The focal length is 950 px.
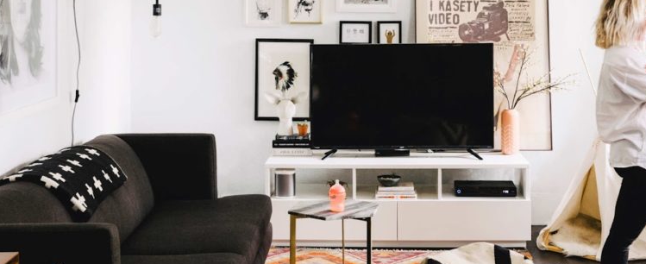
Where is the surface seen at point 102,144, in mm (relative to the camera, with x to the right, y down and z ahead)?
(-957, 54, 4121)

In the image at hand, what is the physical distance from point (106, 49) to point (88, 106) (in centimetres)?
47

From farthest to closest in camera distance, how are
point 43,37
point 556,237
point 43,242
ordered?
point 556,237
point 43,37
point 43,242

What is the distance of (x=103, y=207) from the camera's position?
3541 millimetres

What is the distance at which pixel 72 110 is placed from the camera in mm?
4627

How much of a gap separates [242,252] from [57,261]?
3.60 ft

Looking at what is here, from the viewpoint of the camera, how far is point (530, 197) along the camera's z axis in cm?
547

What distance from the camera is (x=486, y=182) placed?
5282 mm

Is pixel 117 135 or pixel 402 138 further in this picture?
pixel 402 138

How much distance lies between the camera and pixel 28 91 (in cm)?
386

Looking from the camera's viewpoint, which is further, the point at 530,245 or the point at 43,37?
the point at 530,245

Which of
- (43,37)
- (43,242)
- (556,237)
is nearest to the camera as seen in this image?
(43,242)

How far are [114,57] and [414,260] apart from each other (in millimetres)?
2070

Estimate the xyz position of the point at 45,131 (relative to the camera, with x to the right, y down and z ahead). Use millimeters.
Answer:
(-1215, -2, 4164)

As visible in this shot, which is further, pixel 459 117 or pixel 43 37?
pixel 459 117

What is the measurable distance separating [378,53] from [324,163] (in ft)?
2.29

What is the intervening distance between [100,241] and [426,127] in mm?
3167

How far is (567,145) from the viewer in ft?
18.8

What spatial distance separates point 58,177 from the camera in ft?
10.9

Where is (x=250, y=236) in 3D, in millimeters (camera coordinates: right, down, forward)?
(-285, 412, 3725)

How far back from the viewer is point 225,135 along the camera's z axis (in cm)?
581

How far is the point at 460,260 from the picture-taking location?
11.0 feet

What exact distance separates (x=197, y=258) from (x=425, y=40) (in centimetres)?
273
